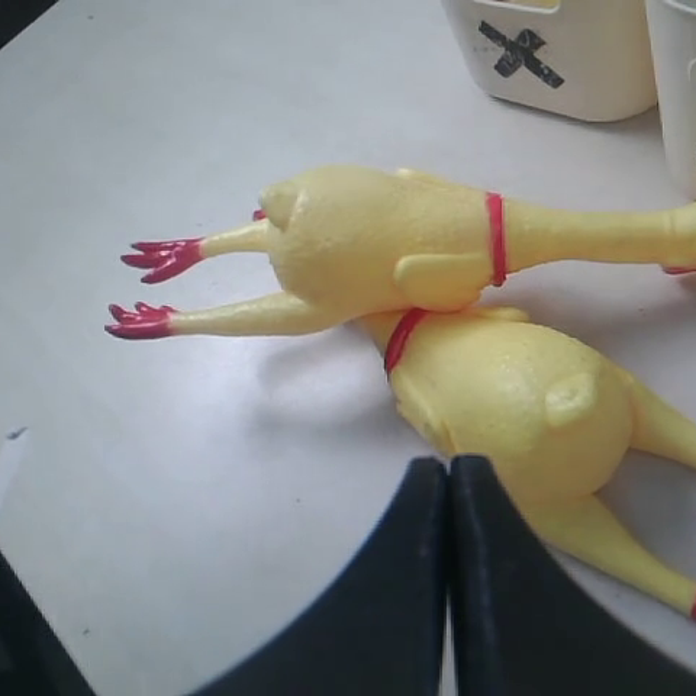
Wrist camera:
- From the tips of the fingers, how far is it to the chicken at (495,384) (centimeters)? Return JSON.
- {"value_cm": 19.6}
